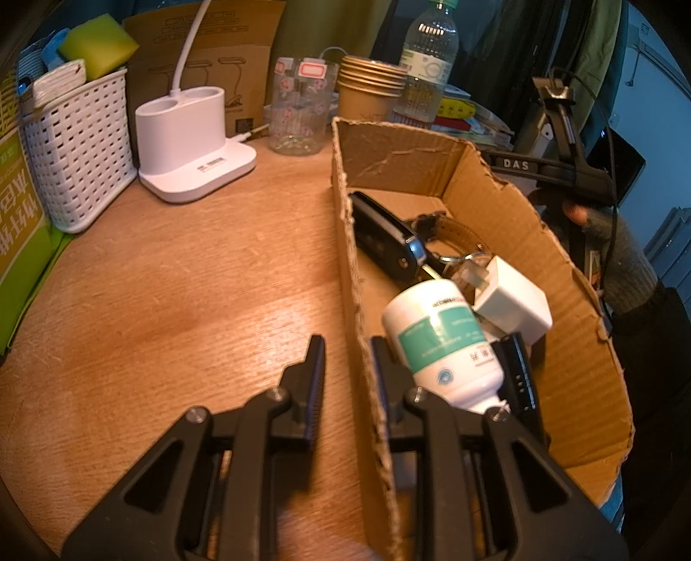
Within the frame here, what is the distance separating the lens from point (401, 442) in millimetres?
64

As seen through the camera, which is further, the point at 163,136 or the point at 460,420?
the point at 163,136

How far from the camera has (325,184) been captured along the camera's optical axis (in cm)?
22.6

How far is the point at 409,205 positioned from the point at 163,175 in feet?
0.716

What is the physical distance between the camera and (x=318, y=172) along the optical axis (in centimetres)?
23.7

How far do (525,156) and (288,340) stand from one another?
0.217m

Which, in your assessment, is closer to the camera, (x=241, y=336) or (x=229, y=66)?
(x=241, y=336)

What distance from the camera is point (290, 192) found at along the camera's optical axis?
0.209 meters

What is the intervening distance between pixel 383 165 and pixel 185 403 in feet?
0.721

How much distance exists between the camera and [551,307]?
12.1 cm

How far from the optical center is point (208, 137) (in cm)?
19.6

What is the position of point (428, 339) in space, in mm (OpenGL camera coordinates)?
(34, -24, -100)

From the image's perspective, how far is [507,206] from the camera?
6.30 inches

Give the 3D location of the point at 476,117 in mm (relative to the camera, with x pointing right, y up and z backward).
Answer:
(322, 391, -493)

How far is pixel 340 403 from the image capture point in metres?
0.116

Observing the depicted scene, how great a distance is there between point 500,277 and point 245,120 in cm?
29.2

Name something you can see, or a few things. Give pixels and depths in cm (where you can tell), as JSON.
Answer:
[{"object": "white basket", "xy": [77, 147]}, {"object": "black car key", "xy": [381, 235], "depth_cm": 14.8}, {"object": "cardboard box", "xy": [582, 345]}, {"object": "white medicine bottle", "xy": [440, 341], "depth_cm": 9.7}, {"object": "white charger", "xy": [513, 298], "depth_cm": 10.8}, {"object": "clear glass", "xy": [300, 110]}]
